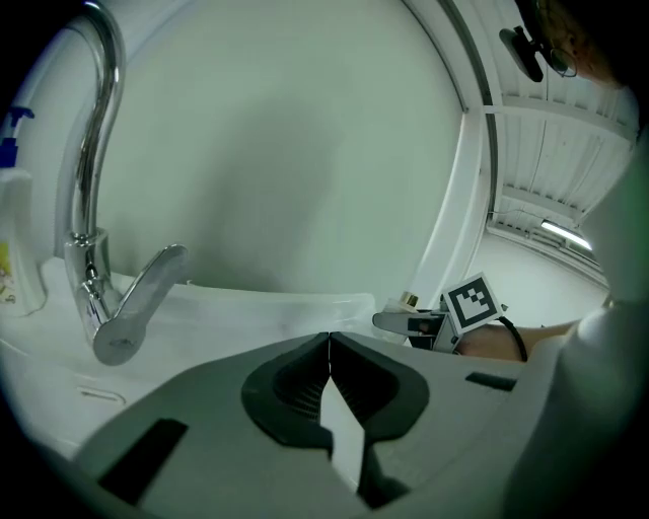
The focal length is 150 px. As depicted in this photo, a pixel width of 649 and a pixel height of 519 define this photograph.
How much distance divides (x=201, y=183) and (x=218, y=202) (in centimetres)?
4.8

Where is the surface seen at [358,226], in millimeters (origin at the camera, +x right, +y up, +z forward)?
(109, 105, 500)

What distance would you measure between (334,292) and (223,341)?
0.415 meters

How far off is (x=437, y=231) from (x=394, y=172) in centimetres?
75.3

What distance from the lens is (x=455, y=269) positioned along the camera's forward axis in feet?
4.613

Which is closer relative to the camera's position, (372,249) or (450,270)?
(372,249)

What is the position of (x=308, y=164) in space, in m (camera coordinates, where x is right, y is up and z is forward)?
(-0.041, 0.221, 0.328)

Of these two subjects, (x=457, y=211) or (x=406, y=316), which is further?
(x=457, y=211)

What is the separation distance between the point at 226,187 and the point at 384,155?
49.9 cm

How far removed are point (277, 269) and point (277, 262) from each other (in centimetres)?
2.0

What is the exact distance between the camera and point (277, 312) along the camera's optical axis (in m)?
0.236

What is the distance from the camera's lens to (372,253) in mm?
603

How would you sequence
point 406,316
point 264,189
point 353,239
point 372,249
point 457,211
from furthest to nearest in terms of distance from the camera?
point 457,211
point 372,249
point 353,239
point 264,189
point 406,316

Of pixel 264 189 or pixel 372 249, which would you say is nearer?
pixel 264 189

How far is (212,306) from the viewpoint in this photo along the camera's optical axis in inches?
6.70

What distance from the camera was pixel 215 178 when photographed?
233 millimetres

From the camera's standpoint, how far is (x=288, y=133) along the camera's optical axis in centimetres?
27.4

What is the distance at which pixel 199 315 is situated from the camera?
0.157m

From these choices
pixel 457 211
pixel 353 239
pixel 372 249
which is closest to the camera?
pixel 353 239

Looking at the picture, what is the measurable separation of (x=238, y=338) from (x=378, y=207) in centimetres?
55.3

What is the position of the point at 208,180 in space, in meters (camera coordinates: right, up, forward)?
(-0.219, 0.144, 0.226)

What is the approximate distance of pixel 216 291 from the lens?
186 millimetres

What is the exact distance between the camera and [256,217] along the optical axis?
30.6cm
